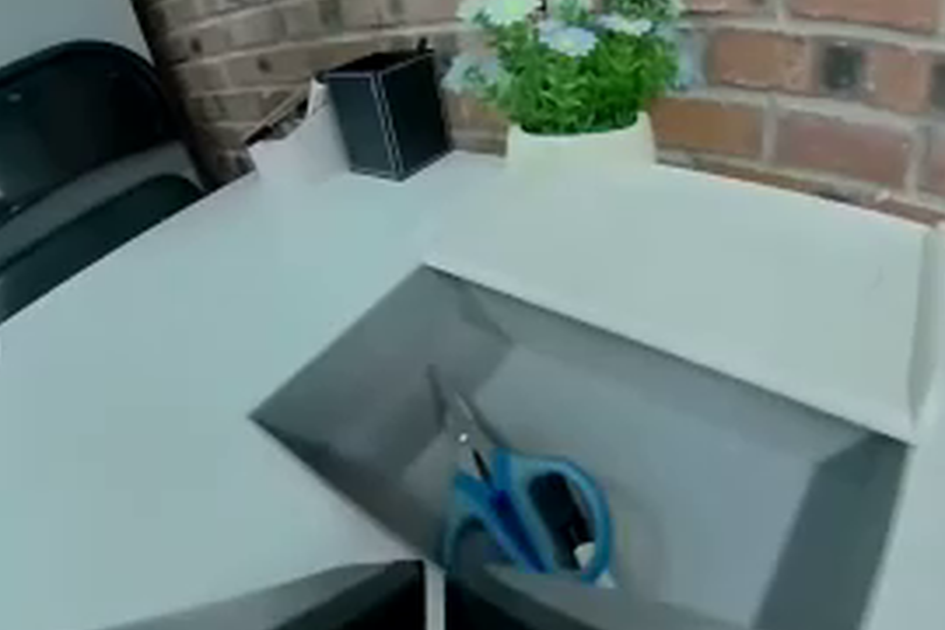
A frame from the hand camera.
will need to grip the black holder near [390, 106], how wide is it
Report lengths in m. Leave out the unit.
0.11
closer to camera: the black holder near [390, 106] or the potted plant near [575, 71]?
potted plant
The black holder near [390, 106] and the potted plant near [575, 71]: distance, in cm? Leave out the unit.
22
